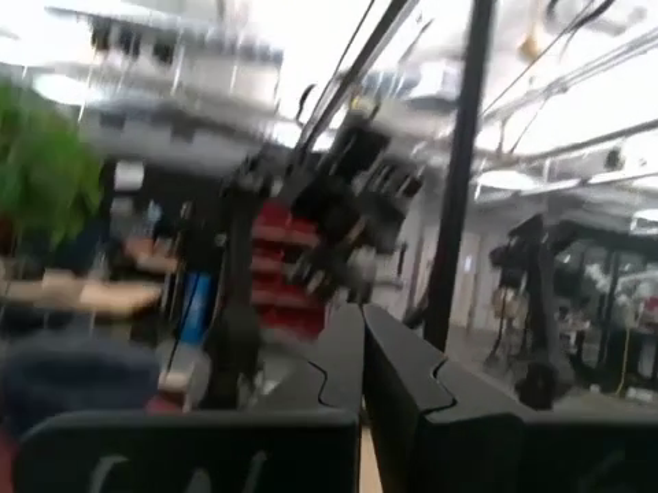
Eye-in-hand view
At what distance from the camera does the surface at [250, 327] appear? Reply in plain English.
From where the picture was taken, the surface at [250, 327] is about 74.3 cm away.
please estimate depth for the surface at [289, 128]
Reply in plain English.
Seen from the camera, the surface at [289, 128] lies at a depth of 451.0 cm.
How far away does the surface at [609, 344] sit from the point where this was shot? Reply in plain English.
From the lens, the surface at [609, 344] is about 485.0 cm away.
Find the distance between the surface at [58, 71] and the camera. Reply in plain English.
The surface at [58, 71] sits 439.6 cm from the camera.
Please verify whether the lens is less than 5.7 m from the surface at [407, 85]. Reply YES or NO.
YES
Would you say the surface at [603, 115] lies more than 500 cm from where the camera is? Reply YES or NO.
NO
